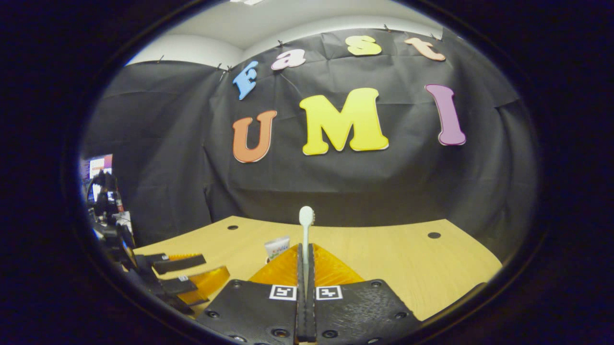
the spot at pixel (x=272, y=162) depth value	730 mm.
the spot at pixel (x=386, y=113) to the spot at pixel (x=386, y=117) dist	19 mm.
measured distance the spot at pixel (x=352, y=180) to the spot at pixel (x=272, y=162)	390 mm.
dist the spot at pixel (x=286, y=270) to the spot at pixel (x=256, y=91)	1072 mm.
the spot at pixel (x=386, y=117) distance to camera	534 mm.
the spot at pixel (x=352, y=180) range from camera	592 mm.
